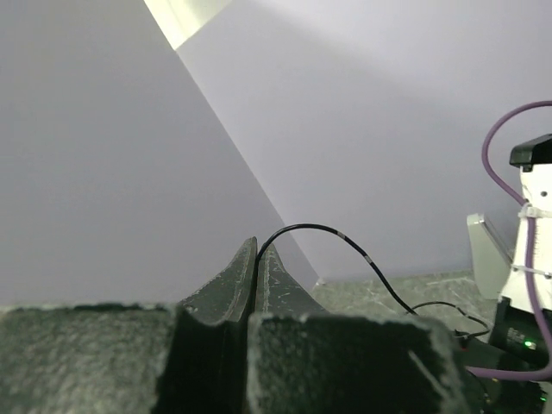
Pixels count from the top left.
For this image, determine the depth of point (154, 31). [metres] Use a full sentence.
Point (154, 31) has a depth from the camera of 0.928 metres.

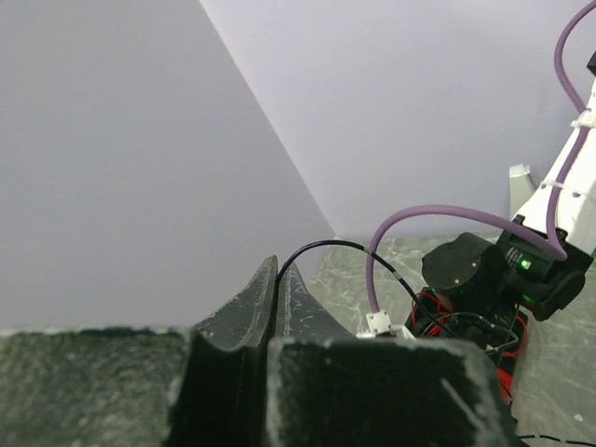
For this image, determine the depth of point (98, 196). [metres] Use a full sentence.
Point (98, 196) has a depth from the camera of 0.661 metres.

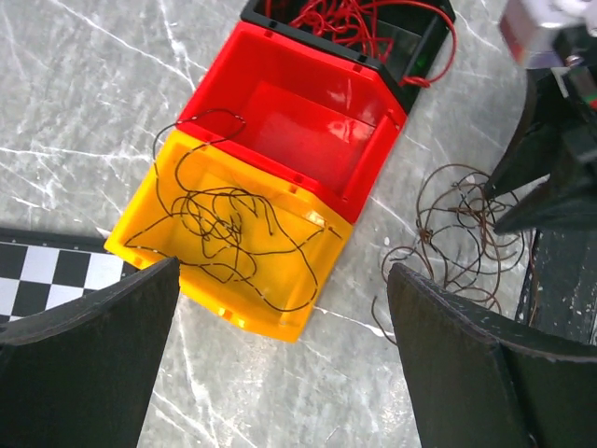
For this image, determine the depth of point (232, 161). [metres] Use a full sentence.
Point (232, 161) has a depth from the camera of 0.312 metres.

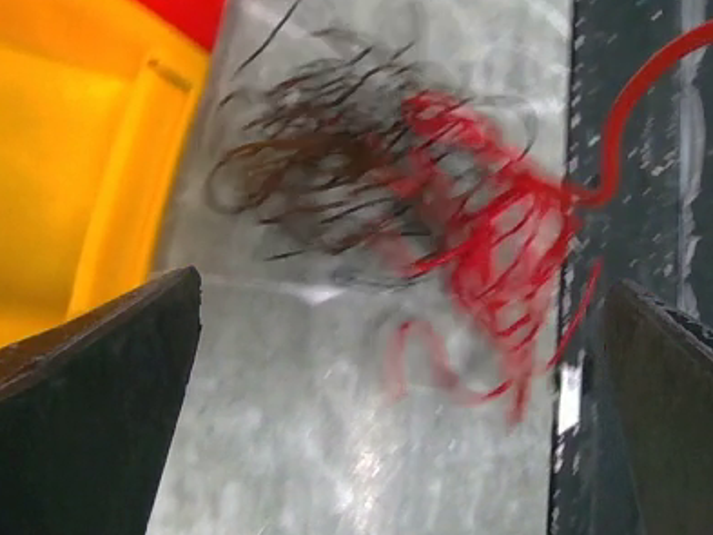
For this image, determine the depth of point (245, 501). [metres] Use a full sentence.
Point (245, 501) has a depth from the camera of 0.297 metres.

